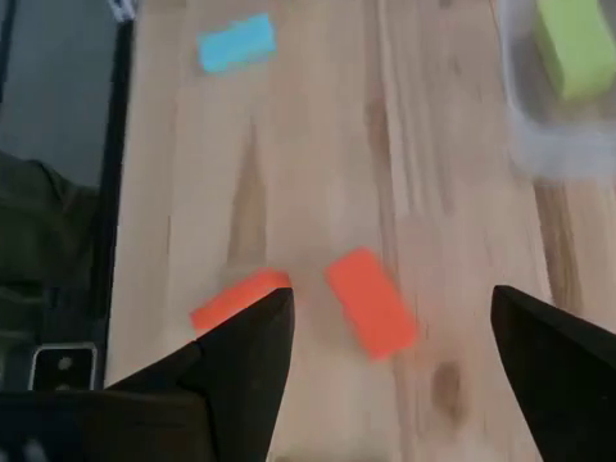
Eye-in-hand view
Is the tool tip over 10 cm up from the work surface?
Yes
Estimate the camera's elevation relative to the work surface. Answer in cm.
26.5
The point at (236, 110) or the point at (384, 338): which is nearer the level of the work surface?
point at (236, 110)
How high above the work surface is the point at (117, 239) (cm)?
0.0
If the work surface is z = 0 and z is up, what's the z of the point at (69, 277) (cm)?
1.7
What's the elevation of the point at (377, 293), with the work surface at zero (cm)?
2.8
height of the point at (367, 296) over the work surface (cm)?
2.9
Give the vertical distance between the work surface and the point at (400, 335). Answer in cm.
2.6
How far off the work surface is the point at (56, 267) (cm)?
2.1
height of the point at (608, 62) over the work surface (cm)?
3.4
